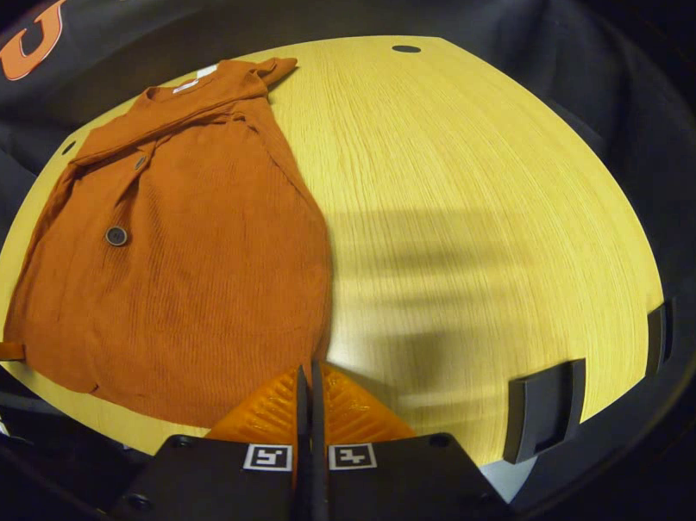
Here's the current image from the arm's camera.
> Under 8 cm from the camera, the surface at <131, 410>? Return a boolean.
false
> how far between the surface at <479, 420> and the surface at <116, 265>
I get 311 mm.
